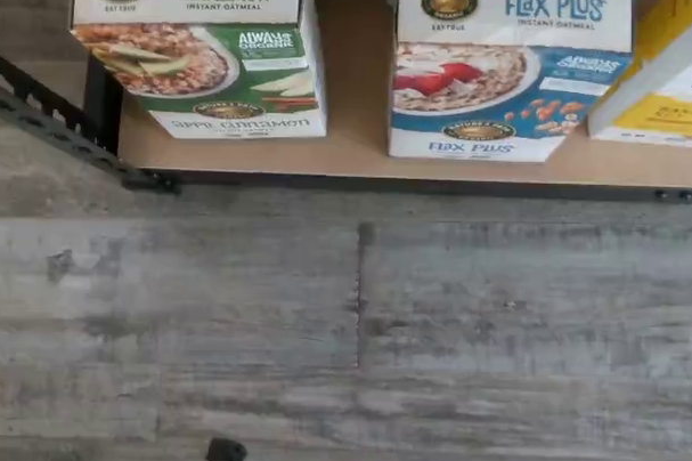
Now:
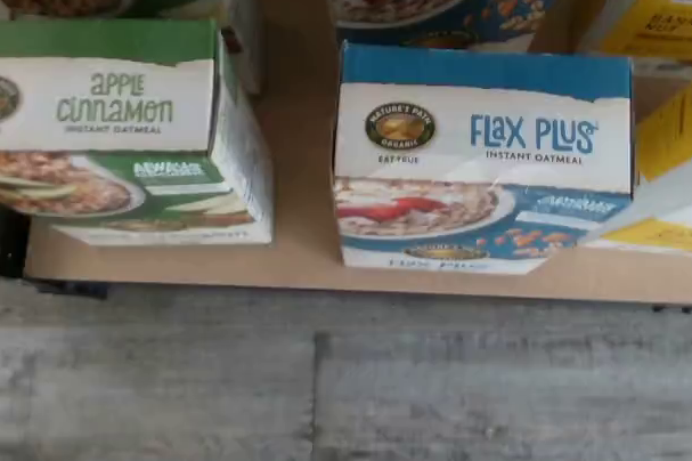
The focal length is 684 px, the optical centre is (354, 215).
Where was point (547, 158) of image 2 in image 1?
[566, 24]
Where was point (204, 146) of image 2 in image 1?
[295, 19]
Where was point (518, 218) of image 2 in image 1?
[541, 86]
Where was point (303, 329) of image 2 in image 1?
[349, 220]
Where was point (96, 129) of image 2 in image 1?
[210, 6]
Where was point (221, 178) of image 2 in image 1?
[303, 52]
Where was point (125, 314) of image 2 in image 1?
[196, 207]
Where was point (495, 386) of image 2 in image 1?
[516, 267]
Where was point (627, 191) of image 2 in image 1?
[629, 50]
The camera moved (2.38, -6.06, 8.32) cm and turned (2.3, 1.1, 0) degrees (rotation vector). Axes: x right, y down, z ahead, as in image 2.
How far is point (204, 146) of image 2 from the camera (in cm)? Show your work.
Match in image 1: (295, 19)
Lens distortion: small
With the camera's turn undone = (295, 19) rotated by (-2.3, -1.1, 0) degrees = (282, 48)
Disparity in y = 48 − 146 = -98 px
Pixels from centre = 48 − 215 = -167 px
Depth = (focal length × move down − pixels from centre × move ahead) ÷ disparity = (684 × (-6.06) − (-167) × 8.32) ÷ (-98) = (-4145.04 − (-1389.44)) ÷ (-98) = -2755.6 ÷ (-98) = 28.1 cm
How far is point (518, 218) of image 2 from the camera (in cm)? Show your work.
Match in image 1: (541, 86)
Lens distortion: small
With the camera's turn undone = (541, 86) rotated by (-2.3, -1.1, 0) degrees = (526, 115)
Disparity in y = 115 − 218 = -103 px
Pixels from centre = 115 − 215 = -100 px
Depth = (focal length × move down − pixels from centre × move ahead) ÷ disparity = (684 × (-6.06) − (-100) × 8.32) ÷ (-103) = (-4145.04 − (-832)) ÷ (-103) = -3313.04 ÷ (-103) = 32.2 cm
